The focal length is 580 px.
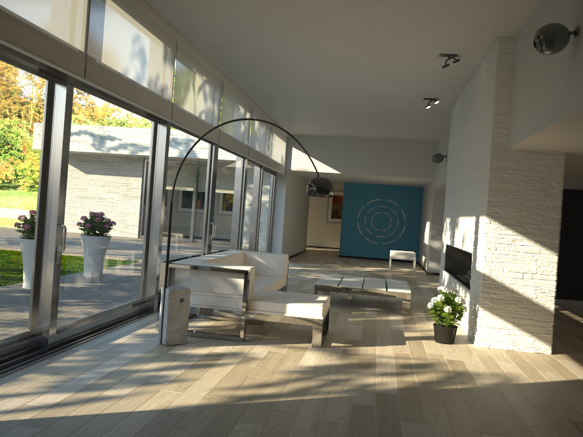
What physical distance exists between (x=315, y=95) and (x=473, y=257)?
399 centimetres

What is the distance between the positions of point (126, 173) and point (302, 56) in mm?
2602

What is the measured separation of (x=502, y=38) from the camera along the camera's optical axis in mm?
5685

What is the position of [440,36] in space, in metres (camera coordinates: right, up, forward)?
(1.49, 1.82, 5.79)

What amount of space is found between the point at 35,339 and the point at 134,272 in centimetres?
167

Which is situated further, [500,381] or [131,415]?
[500,381]

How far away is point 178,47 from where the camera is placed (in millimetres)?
6327

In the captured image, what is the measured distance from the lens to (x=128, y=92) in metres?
5.20

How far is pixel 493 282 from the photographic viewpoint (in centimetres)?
568

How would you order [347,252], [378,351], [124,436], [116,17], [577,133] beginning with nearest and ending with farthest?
[124,436] < [577,133] < [116,17] < [378,351] < [347,252]

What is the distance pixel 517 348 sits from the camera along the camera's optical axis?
565cm

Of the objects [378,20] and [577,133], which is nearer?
[577,133]

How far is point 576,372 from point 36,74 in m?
4.95

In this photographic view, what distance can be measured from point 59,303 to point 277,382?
6.20 feet

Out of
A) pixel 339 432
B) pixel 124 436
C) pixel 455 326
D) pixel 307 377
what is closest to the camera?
pixel 124 436

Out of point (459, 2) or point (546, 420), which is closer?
point (546, 420)

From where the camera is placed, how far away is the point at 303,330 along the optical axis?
19.4ft

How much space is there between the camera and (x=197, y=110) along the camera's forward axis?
7.14 metres

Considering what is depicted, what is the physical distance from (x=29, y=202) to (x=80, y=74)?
1.03m

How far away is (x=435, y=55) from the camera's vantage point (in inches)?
254

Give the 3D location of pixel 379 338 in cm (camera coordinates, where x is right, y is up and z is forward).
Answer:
(87, -119, 578)

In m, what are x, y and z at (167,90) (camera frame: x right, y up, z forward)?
(-1.31, 1.35, 6.10)

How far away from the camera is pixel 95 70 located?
15.0 feet
